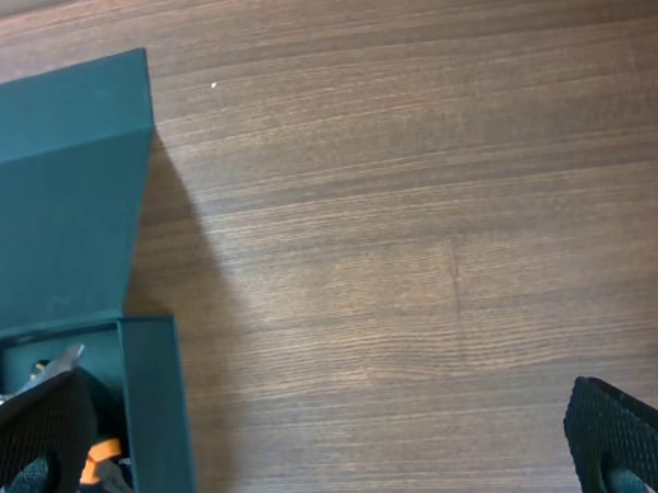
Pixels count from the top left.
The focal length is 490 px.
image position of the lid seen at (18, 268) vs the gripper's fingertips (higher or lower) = higher
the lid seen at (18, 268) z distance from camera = 367 mm
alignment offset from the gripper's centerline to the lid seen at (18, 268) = 237 mm to the left, then 115 mm down
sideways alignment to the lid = 237 mm to the left
